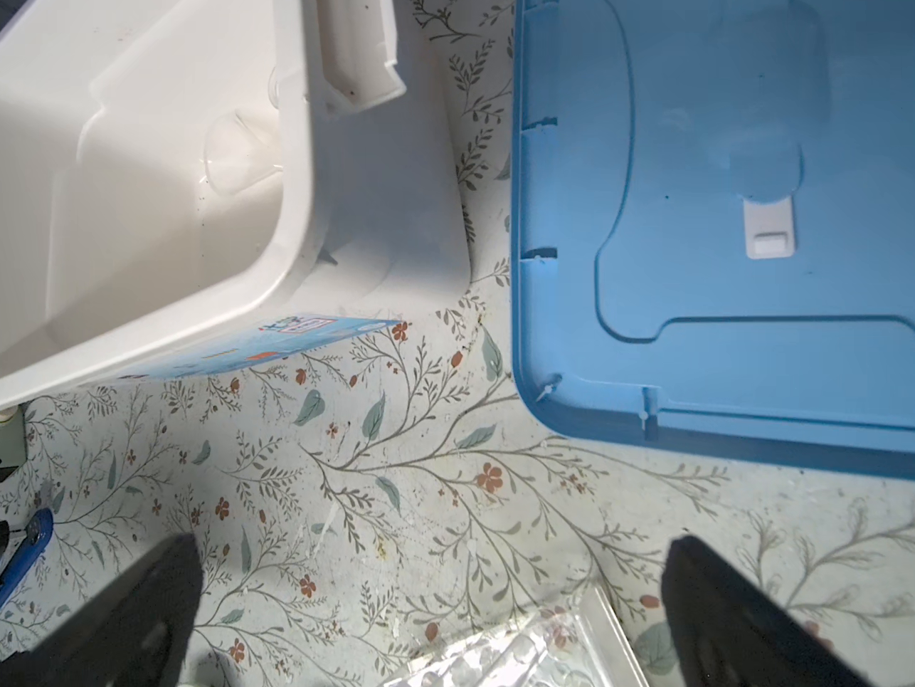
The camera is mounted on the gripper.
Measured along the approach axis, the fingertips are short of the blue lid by 0.137 m.
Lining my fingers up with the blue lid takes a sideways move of 0.177 m to the right.
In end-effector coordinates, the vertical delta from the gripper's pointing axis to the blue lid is 0.014 m up.
